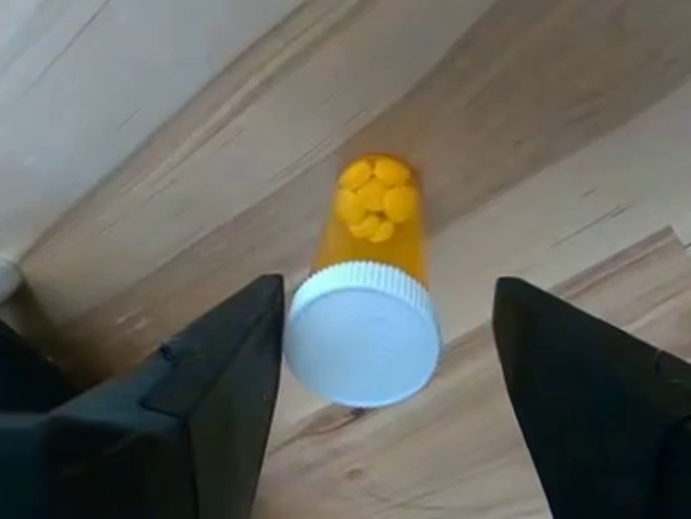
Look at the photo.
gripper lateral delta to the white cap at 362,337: 8 millimetres left
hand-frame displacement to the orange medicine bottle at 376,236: 4 millimetres left, then 9 millimetres up, then 12 millimetres forward
